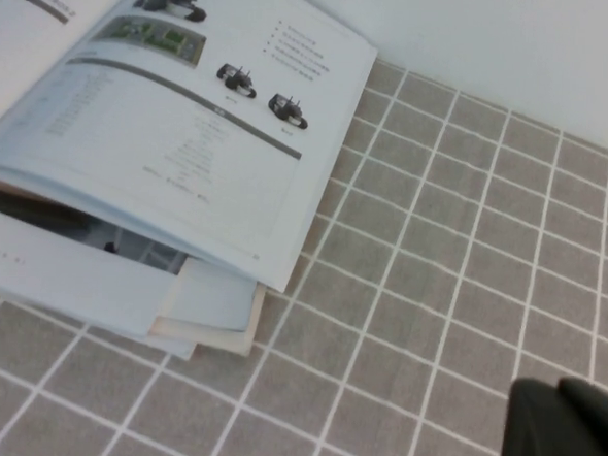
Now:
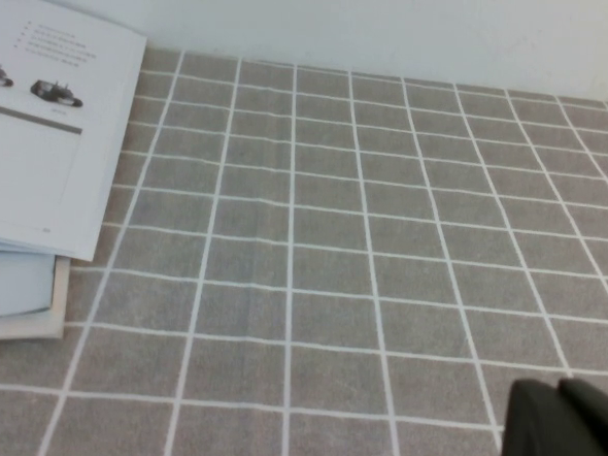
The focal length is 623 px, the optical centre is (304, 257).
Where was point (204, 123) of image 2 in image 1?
[405, 161]
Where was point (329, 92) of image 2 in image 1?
[533, 151]
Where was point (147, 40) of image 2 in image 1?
[378, 53]
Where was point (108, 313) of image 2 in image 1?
[285, 342]
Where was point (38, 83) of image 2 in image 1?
[276, 97]
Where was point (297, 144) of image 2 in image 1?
[484, 208]
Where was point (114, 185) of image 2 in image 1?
[316, 214]
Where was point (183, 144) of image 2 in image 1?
[382, 182]
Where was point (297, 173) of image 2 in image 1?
[475, 242]
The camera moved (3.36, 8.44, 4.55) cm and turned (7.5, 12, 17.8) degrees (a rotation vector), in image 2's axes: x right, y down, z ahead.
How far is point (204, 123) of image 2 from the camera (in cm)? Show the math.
Match in image 1: (405, 161)
Lens distortion: small
With the camera's turn undone = (405, 161) rotated by (-7.5, -12, -17.8) degrees = (254, 237)
Parallax in y = 237 - 123 = 114 px
Pixels from centre = 237 - 257 = -20 px
Depth = (focal length * move down - pixels from centre * move ahead) / parallax = (623 * 8.44 - (-20) * 4.55) / 114 = (5258.12 - (-91)) / 114 = 5349.12 / 114 = 46.9 cm
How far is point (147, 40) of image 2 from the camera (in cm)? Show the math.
Match in image 1: (378, 53)
Lens distortion: small
With the camera's turn undone = (378, 53) rotated by (-7.5, -12, -17.8) degrees = (197, 146)
Parallax in y = 146 - 40 = 106 px
Pixels from centre = 146 - 257 = -111 px
Depth = (focal length * move down - pixels from centre * move ahead) / parallax = (623 * 8.44 - (-111) * 4.55) / 106 = (5258.12 - (-505.05)) / 106 = 5763.17 / 106 = 54.4 cm
